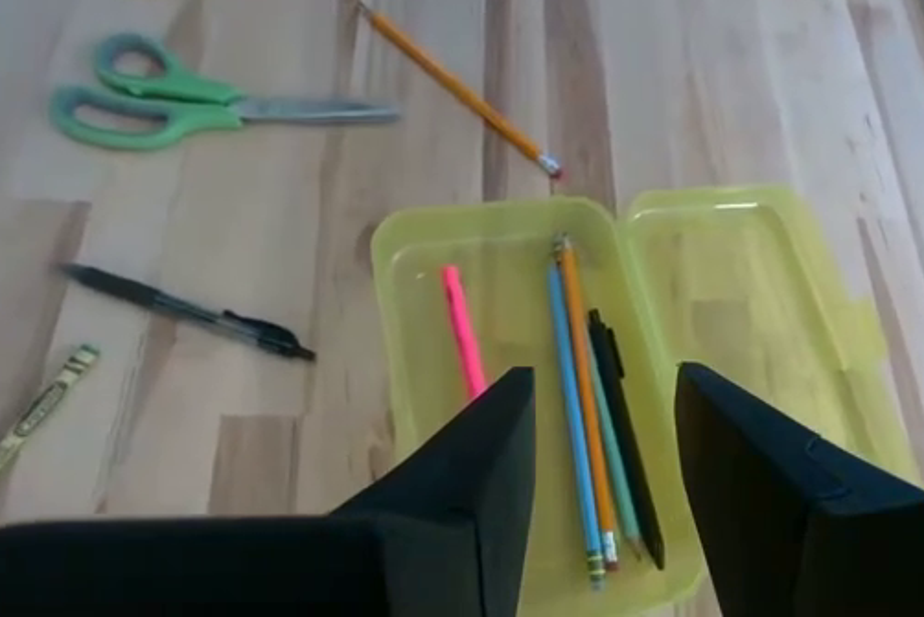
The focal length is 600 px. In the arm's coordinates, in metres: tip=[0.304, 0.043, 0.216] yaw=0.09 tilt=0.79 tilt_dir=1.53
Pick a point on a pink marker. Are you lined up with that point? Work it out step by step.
Pink marker: pixel (461, 330)
Going straight down, the gripper lands at: (510, 495)
Error right in the image ≈ -0.031 m
Error up in the image ≈ 0.083 m
Image right, in the arm's axes = (cos(yaw), sin(yaw)) = (cos(0.09), sin(0.09)) = (0.996, 0.090)
Image up, in the arm's axes = (-sin(yaw), cos(yaw)) = (-0.090, 0.996)
Move = error right × image right + error up × image up = -0.031 × (0.996, 0.090) + 0.083 × (-0.090, 0.996) = (-0.038, 0.080) m
New position = tip + move = (0.304, 0.043) + (-0.038, 0.080) = (0.266, 0.123) m
Distance to move = √((-0.038)² + 0.080²) = 0.089 m
Lined up (within 0.02 m)? 0.089 ≥ 0.02, so no
